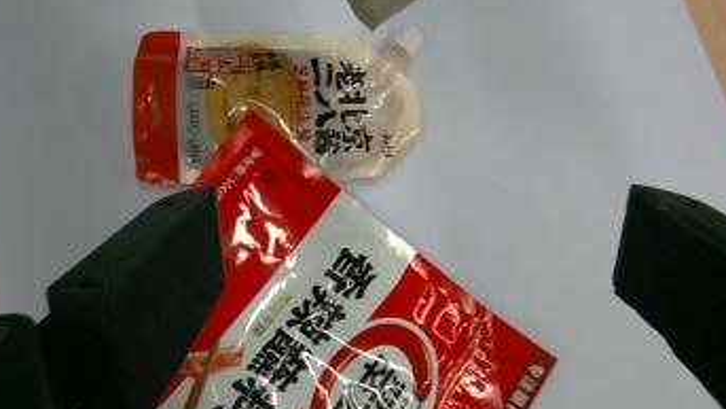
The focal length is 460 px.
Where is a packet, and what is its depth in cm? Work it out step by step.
Pixel: (333, 92)
Edge pixels: (133, 108), (419, 103)
Span in the image = √((419 − 133)² + (108 − 103)²) = 286 px
Physical span ≈ 16.5 cm
Distance = focal length × physical span ÷ span in the image = 460 × 16.5 ÷ 286 = 26.5 cm
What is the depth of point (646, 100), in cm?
34.1
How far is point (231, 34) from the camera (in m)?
0.28
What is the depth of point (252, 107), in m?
0.25
